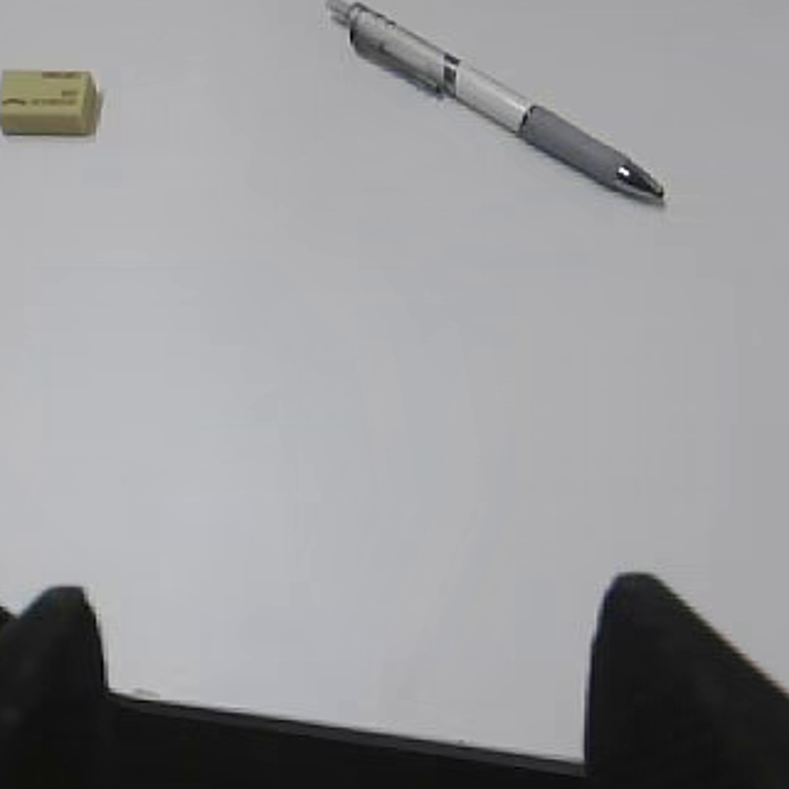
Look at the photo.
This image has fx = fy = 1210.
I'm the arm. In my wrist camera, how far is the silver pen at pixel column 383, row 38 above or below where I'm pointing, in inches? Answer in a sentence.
Relative to where the jaws point in the wrist view, the silver pen at pixel column 383, row 38 is 0.7 in up.
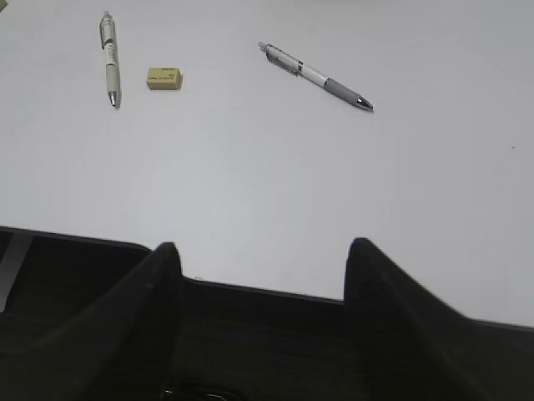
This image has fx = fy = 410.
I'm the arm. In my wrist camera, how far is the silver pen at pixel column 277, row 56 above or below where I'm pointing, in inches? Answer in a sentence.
Relative to where the jaws point in the wrist view, the silver pen at pixel column 277, row 56 is 0.7 in up.
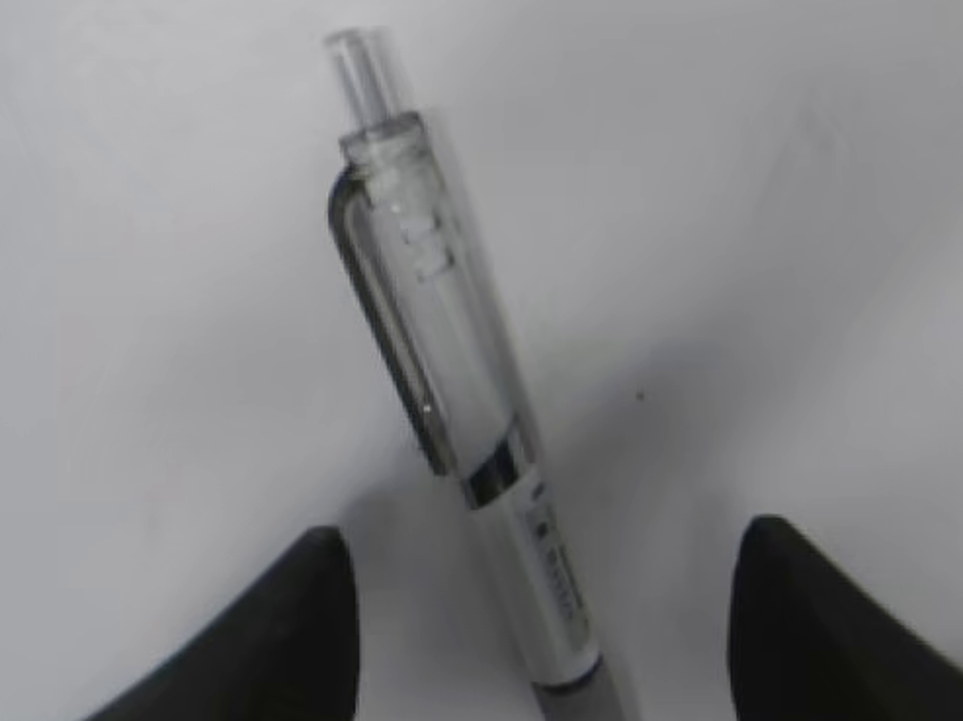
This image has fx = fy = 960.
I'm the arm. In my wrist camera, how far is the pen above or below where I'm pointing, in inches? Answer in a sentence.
Relative to where the jaws point in the wrist view, the pen is 1.7 in up.
